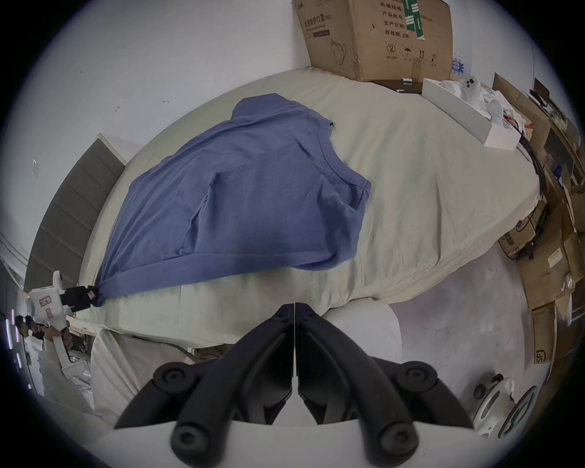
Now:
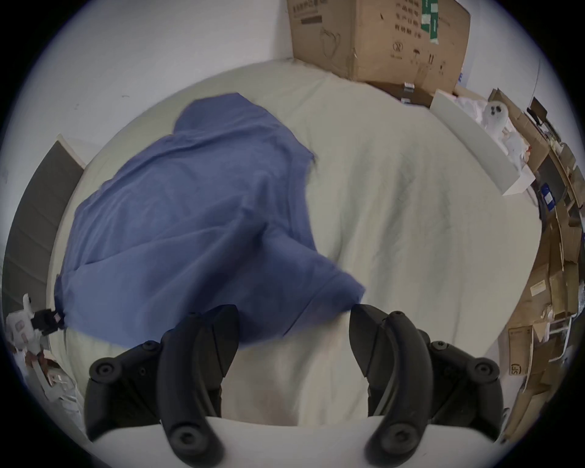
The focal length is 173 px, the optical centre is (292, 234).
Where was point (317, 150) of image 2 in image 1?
[334, 120]
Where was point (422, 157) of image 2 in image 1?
[406, 120]
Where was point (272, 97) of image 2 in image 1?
[301, 95]
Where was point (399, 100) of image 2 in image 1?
[395, 90]
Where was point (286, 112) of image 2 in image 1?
[313, 103]
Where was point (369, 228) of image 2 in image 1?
[365, 148]
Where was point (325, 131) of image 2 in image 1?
[339, 111]
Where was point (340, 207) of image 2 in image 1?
[348, 141]
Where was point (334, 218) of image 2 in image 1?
[345, 145]
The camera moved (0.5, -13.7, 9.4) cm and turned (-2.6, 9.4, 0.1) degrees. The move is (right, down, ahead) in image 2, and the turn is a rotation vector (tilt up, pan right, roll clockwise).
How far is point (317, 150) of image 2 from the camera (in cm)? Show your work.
In image 1: (334, 120)
Lens distortion: too large to triangulate
Estimated depth ~ 19.6 cm
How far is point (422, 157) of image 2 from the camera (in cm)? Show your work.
In image 1: (406, 120)
Lens distortion: too large to triangulate
Estimated depth ~ 18.4 cm
